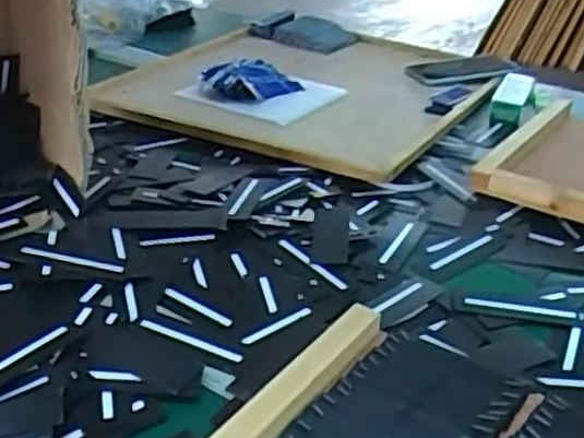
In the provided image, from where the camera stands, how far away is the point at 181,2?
1.239 m

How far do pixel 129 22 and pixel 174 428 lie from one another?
0.920 m

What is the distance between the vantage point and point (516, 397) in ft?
1.535

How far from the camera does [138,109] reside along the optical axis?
2.981ft

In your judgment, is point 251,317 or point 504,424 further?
point 251,317

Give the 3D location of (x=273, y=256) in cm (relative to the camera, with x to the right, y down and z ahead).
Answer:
(-1.5, 3.0, 62.4)

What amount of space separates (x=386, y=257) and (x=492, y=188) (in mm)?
153

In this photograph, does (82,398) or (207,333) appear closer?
(82,398)

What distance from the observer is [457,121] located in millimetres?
922

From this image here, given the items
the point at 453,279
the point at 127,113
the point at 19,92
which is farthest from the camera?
the point at 127,113

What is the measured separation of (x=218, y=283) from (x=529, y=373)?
0.766ft

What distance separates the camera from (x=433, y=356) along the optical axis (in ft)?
1.639

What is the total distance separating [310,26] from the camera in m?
1.217

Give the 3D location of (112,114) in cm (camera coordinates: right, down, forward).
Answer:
(-21.1, -12.4, 88.7)

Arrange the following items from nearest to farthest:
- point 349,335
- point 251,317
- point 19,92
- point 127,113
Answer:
1. point 349,335
2. point 251,317
3. point 19,92
4. point 127,113

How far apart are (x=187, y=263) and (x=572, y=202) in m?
0.352

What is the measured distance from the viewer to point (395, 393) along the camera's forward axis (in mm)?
467

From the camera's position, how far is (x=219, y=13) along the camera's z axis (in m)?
1.321

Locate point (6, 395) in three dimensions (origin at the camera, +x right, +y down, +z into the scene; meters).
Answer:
(-0.167, 0.103, 0.443)

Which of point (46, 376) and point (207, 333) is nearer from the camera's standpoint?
point (46, 376)

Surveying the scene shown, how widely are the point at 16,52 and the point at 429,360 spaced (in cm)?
54.8

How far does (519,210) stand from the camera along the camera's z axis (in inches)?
28.10

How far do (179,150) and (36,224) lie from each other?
233mm
